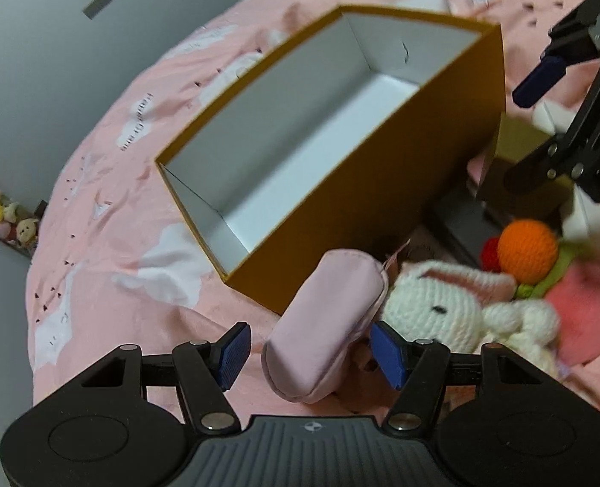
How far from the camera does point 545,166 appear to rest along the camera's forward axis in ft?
0.41

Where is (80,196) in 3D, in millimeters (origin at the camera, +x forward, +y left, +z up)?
(667, 564, 123)

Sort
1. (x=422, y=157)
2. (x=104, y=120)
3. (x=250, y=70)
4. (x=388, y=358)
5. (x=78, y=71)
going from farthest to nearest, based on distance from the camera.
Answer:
(x=78, y=71) > (x=104, y=120) > (x=250, y=70) > (x=422, y=157) > (x=388, y=358)

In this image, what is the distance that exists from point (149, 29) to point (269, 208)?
78.26 inches

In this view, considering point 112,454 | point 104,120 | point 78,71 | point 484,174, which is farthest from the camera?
point 78,71

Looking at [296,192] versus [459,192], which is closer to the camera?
[459,192]

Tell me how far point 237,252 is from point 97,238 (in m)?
0.37

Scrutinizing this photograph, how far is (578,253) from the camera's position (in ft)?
0.47

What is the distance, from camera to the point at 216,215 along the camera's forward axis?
364 millimetres

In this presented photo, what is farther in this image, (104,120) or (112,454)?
(104,120)

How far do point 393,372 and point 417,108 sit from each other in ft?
0.53

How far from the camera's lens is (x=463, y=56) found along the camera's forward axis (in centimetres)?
17.7

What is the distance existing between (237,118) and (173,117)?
0.40 meters

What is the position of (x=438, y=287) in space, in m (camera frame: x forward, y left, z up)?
(0.153, -0.072, -0.023)

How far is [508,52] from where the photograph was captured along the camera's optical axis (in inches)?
9.68

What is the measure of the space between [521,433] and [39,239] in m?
1.13

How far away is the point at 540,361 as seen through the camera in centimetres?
11.6

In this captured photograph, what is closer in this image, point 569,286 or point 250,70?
point 569,286

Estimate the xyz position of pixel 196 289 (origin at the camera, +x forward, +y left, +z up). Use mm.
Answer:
(300, 102, -45)

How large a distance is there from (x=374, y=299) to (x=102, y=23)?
221.0 cm

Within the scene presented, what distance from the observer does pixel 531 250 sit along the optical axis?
151mm

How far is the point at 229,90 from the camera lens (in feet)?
1.03

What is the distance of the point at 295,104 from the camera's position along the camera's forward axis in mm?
373
